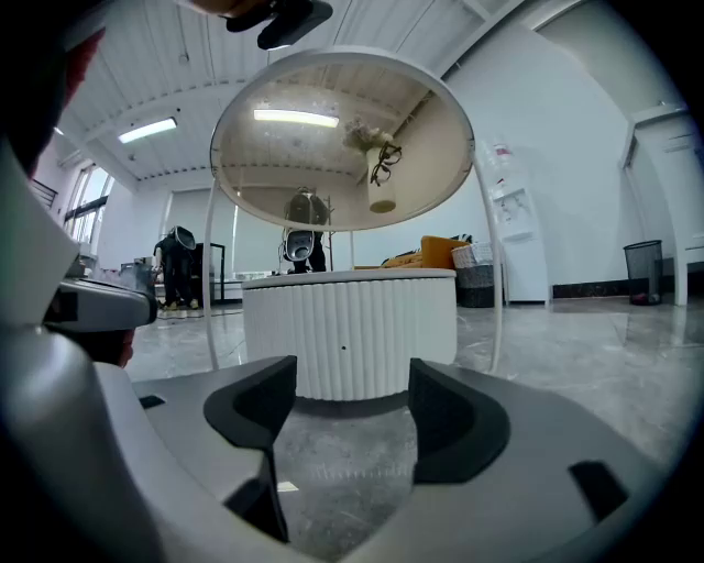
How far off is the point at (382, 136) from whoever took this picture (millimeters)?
253
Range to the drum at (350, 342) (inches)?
6.5
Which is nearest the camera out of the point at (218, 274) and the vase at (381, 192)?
vase at (381, 192)
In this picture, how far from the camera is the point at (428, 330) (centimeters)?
19.1
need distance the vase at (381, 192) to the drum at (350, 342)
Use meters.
0.437
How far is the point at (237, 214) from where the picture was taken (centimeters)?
309.7
